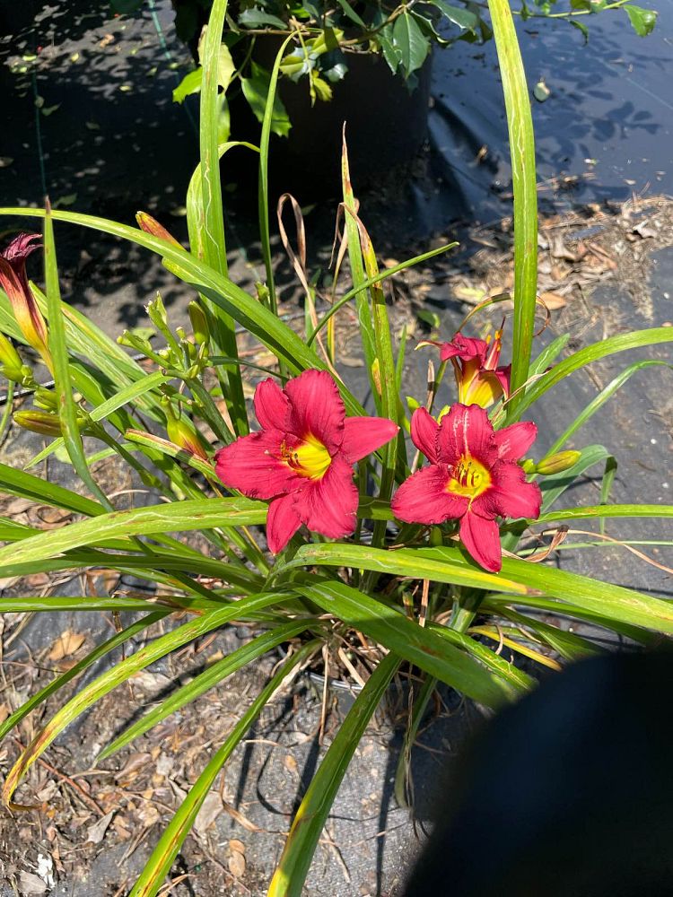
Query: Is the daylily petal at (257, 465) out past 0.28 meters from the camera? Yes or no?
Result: Yes
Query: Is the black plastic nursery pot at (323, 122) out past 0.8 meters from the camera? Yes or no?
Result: Yes
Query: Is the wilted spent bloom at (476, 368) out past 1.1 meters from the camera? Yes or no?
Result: No
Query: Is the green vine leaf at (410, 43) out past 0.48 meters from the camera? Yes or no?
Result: Yes
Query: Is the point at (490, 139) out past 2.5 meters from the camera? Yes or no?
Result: No
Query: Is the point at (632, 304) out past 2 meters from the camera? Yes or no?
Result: No
